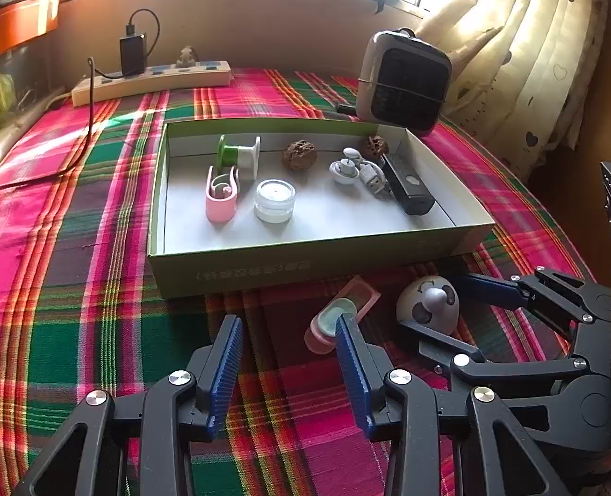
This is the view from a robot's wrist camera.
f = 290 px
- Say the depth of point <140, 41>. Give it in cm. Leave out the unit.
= 28.8
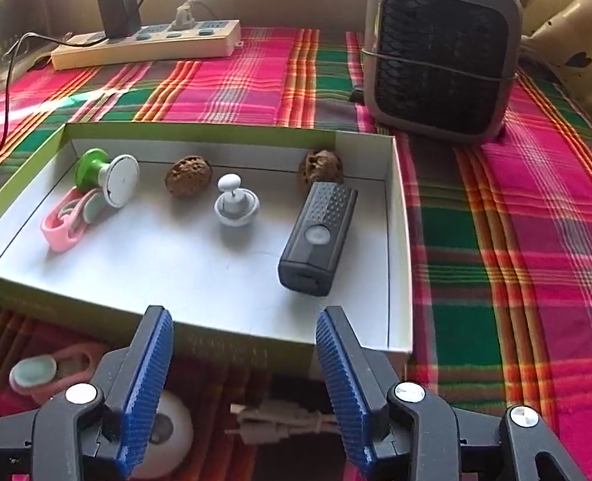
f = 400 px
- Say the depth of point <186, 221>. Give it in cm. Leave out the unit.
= 23.6
